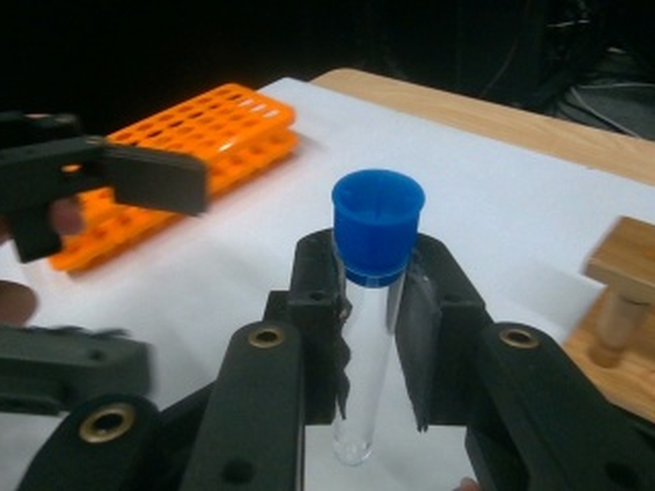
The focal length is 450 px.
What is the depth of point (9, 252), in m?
0.390
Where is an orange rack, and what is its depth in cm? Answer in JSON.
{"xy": [228, 127], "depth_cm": 40.2}
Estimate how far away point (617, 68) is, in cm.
176.4
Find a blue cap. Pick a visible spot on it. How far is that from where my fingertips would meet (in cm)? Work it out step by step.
Where the fingertips would meet: at (357, 271), depth ≈ 11.2 cm
Blue cap: at (379, 199), depth ≈ 6.9 cm
Ahead = object depth − fingertip depth = 6.9 − 11.2 = -4.3 cm
Right of the fingertips ≈ 0.0 cm
Down from the fingertips ≈ -1.4 cm
Distance = √(ahead² + right² + down²) = √((-4.3)² + 0.0² + (-1.4)²) = 4.5 cm
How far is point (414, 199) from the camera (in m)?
0.067
